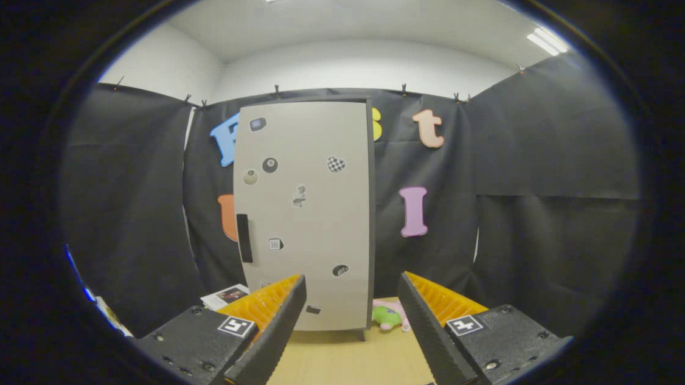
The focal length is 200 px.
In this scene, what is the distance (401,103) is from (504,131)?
642mm

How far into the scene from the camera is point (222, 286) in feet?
3.424

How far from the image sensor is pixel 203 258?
3.443 ft

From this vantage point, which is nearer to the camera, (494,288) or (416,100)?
(494,288)

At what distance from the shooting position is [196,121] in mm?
1062

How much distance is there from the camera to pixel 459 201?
1013 millimetres

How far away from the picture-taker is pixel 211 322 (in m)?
0.059

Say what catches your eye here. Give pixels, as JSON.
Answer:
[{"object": "dark vertical handle", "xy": [244, 238]}, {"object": "flat printed card", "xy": [226, 295]}, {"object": "shoe cabinet", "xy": [305, 216]}]

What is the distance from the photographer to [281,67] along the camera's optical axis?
1160 mm

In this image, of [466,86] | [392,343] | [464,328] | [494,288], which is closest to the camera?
[464,328]

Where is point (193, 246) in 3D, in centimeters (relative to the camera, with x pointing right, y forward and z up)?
(-102.1, 103.2, -39.7)

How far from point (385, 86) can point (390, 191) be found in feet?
2.591

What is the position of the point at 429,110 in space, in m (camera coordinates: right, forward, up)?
(0.529, 1.052, 0.592)

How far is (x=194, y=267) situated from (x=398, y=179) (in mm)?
1470

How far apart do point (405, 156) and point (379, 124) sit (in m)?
0.262

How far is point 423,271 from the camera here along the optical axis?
3.493 ft

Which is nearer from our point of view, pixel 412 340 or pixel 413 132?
pixel 412 340

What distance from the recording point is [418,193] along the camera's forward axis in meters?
1.059
